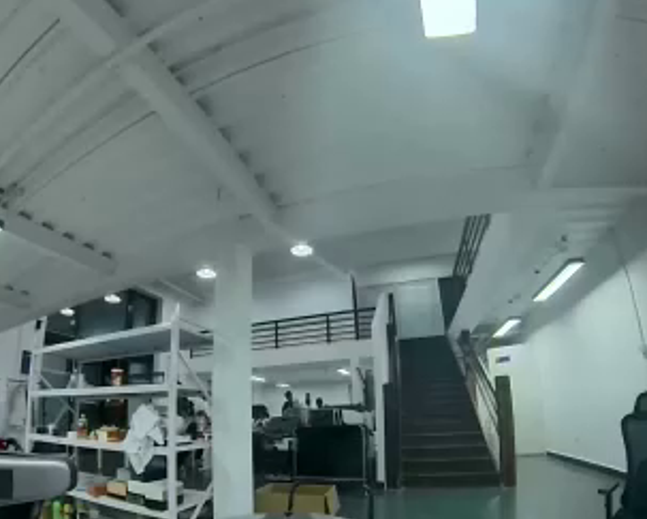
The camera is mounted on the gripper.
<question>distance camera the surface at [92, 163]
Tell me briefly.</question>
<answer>About 1.96 metres.</answer>
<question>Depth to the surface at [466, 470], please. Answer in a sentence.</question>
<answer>I'd estimate 3.23 metres.</answer>
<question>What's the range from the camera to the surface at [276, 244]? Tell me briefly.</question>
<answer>Depth: 2.74 metres.</answer>
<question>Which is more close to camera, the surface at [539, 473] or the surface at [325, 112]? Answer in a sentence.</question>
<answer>Pretty sure it's the surface at [325, 112].</answer>
